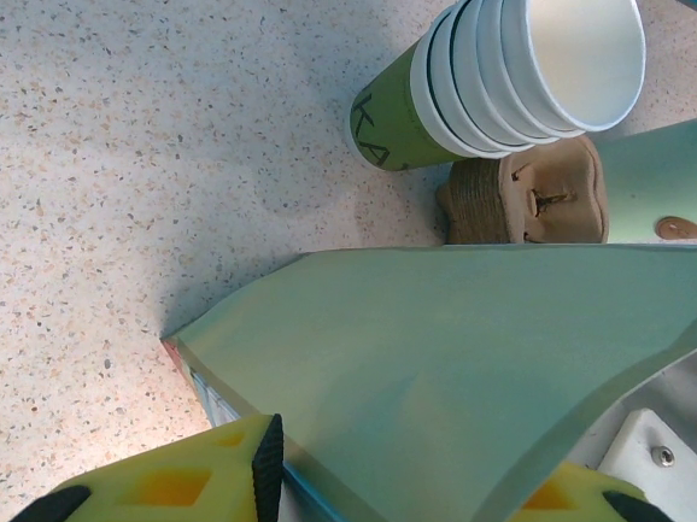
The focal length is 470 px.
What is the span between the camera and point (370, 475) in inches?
3.04

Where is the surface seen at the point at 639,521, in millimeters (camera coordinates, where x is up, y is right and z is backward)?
(-31, 35, -56)

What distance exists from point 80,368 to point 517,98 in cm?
26.6

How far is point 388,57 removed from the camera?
1.218 feet

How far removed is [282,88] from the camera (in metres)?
0.325

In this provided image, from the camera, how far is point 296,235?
1.072 ft

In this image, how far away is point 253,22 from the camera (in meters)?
0.316

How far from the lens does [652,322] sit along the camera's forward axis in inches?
3.42

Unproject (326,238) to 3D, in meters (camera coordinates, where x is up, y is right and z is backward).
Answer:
(0.016, -0.016, -0.338)

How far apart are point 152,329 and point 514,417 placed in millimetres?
248

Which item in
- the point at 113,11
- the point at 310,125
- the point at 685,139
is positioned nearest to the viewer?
the point at 113,11

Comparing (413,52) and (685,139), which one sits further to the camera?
(685,139)

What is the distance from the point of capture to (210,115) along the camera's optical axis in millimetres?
299

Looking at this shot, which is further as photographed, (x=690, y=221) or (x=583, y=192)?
(x=690, y=221)

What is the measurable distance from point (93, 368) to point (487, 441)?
0.253 m

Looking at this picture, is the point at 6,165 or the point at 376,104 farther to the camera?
the point at 376,104

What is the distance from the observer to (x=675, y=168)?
0.394 meters

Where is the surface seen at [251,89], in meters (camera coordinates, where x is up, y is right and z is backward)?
(0.115, -0.065, -0.313)

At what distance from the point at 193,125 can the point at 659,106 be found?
0.557 meters

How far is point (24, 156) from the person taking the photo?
0.812ft

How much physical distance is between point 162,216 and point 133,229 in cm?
1.8

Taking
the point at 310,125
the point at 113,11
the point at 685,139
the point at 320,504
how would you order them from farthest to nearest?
the point at 685,139 > the point at 310,125 > the point at 113,11 > the point at 320,504

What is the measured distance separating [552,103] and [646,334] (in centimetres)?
14.6
